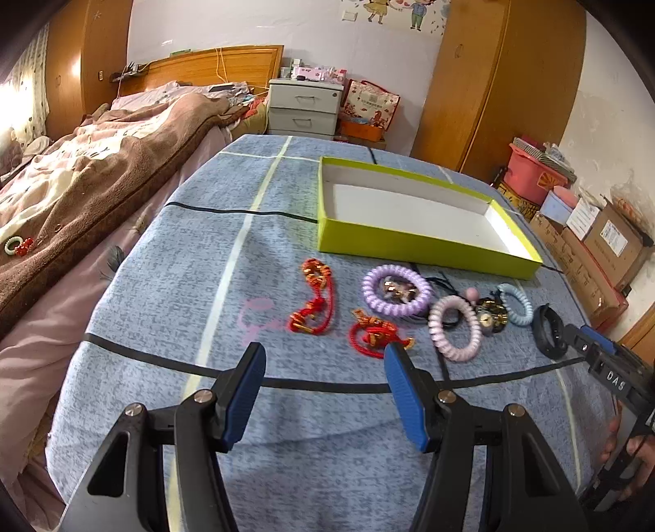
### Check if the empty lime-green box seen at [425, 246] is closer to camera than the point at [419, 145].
yes

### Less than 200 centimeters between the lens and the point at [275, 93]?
yes

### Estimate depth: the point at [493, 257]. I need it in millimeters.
It's about 214 millimeters away.

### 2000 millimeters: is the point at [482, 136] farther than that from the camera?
no

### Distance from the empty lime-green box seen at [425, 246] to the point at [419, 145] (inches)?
I'd say 65.5 inches.

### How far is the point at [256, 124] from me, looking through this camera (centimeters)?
It's 107.1 centimeters away.

